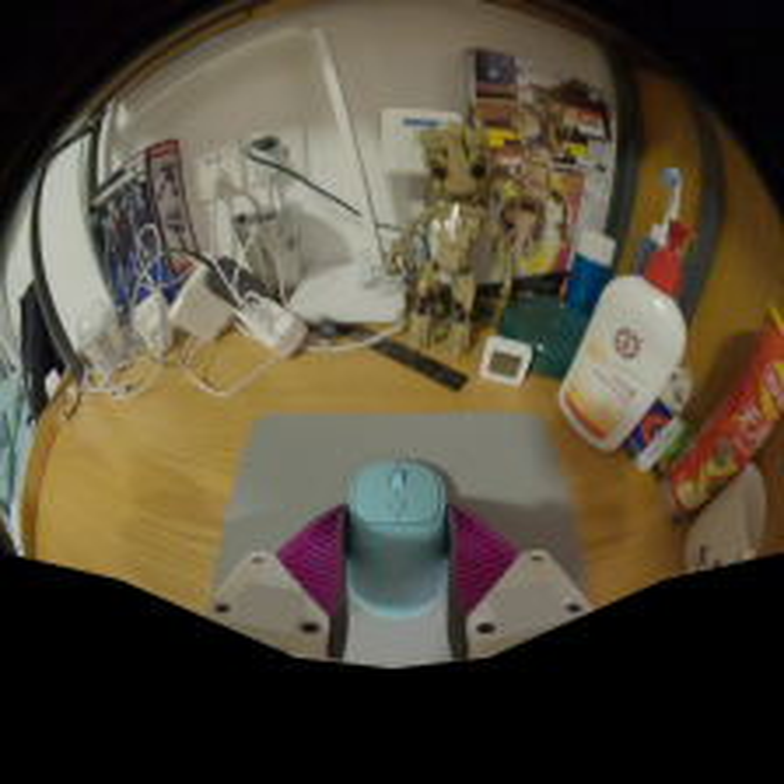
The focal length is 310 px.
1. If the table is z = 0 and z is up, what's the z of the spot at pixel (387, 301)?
2.0cm.
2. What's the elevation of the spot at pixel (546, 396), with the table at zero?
0.0cm.
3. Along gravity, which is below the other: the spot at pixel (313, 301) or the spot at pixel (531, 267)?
The spot at pixel (313, 301).
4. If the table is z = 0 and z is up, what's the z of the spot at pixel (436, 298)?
5.0cm.
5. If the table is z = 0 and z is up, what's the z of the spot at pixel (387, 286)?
2.8cm.
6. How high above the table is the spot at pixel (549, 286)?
3.0cm.
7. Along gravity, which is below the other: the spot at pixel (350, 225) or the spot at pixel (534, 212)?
The spot at pixel (350, 225).
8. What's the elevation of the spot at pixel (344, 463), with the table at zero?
0.0cm.
